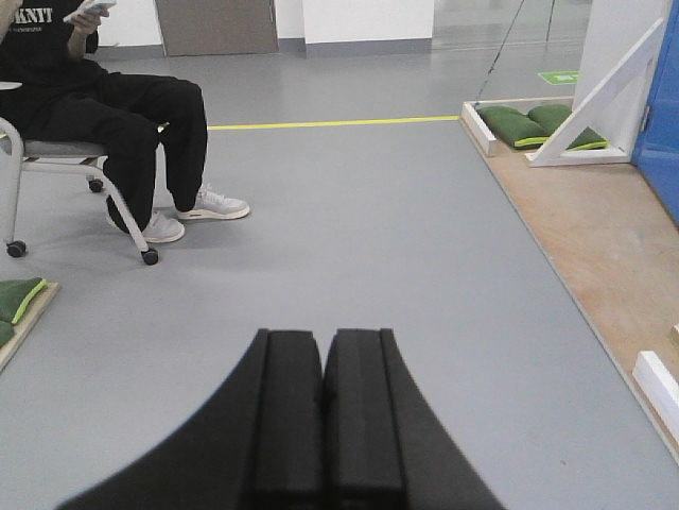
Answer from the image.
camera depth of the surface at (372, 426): 0.10 m
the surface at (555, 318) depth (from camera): 1.46 m
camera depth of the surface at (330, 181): 2.26 m
